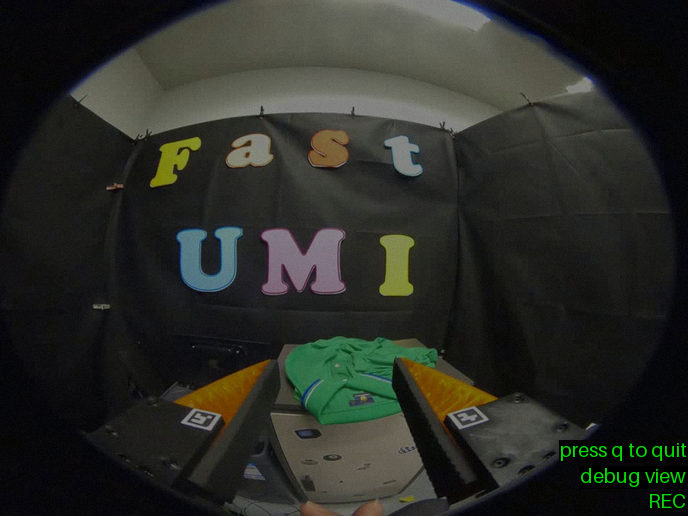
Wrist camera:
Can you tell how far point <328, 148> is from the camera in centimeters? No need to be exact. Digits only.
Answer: 102
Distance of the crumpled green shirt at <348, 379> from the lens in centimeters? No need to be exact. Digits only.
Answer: 35
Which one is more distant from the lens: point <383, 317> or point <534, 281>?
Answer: point <383, 317>
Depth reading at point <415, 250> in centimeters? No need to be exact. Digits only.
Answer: 102
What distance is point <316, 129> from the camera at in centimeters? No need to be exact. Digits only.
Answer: 102
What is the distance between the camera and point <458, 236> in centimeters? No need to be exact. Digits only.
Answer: 105
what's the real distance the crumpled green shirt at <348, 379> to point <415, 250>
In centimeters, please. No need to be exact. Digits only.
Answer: 79
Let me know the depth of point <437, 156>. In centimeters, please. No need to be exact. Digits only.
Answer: 108
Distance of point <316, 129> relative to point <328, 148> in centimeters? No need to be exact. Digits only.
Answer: 16
